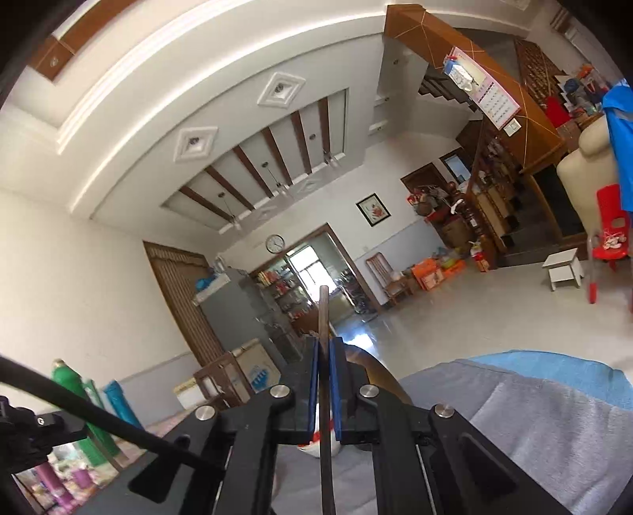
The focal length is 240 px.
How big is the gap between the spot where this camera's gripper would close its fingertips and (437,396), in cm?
46.1

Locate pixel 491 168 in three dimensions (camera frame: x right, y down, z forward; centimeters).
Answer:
(233.3, -150.4, 245.7)

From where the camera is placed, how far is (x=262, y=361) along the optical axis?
2.32m

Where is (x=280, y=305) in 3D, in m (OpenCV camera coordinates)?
(-0.790, 0.504, 4.688)

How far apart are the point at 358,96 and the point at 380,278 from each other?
3.18 m

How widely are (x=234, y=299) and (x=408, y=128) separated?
495.3cm

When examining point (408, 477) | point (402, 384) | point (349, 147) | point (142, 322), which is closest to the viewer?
point (408, 477)

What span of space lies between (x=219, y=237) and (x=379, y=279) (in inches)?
120.85

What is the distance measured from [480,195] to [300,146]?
252.6cm

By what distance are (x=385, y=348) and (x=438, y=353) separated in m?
0.94

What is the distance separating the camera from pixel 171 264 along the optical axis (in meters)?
2.80

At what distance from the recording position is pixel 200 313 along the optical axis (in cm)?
286.3

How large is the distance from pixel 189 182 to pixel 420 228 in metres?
4.19

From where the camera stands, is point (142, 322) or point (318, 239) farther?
point (318, 239)

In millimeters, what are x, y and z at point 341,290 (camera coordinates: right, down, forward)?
(425, 222, 4984)

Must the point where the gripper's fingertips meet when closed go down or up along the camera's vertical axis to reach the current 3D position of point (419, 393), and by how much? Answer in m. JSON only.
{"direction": "down", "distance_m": 0.235}

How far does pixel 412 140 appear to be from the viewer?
4622 mm

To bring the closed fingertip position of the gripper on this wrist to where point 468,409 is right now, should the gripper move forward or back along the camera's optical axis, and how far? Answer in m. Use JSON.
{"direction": "forward", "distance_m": 0.211}

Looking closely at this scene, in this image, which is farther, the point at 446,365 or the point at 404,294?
the point at 404,294

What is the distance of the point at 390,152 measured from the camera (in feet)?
15.21

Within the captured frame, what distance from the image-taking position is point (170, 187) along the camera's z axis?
2.13 meters

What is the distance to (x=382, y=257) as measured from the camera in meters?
4.54

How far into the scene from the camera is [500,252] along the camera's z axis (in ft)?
7.94

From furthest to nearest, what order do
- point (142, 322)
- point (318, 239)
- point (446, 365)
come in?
1. point (318, 239)
2. point (142, 322)
3. point (446, 365)

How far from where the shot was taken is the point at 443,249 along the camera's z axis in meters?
4.41

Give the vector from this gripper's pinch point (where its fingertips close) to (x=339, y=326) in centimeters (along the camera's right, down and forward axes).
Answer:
(39.7, 95.7, 496.9)

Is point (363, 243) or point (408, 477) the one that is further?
point (363, 243)
